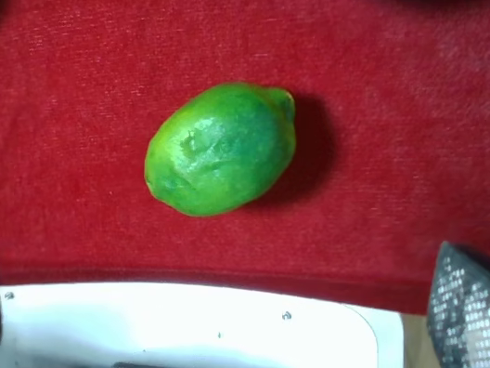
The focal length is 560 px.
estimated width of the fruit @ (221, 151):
2.3 in
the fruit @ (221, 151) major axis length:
3.3 in
